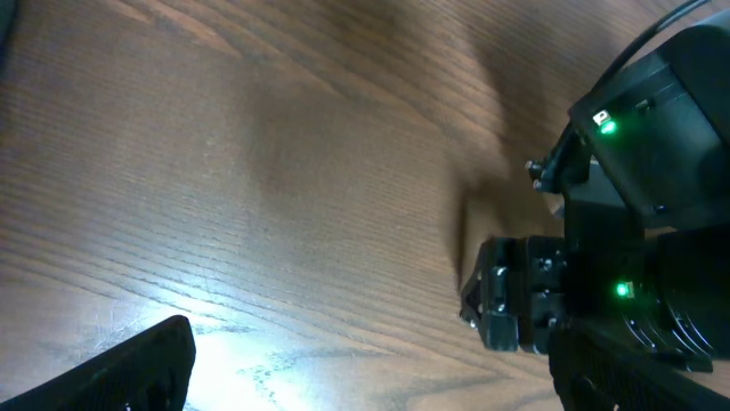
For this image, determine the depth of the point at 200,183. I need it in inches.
10 in.

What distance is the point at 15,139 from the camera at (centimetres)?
22 cm.

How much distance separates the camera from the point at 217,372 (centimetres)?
The point at 217,372 sits about 25 cm away.

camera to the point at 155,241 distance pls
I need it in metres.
That's 0.24 m.

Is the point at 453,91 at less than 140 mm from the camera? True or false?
False.

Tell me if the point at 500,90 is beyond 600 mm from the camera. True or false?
False.

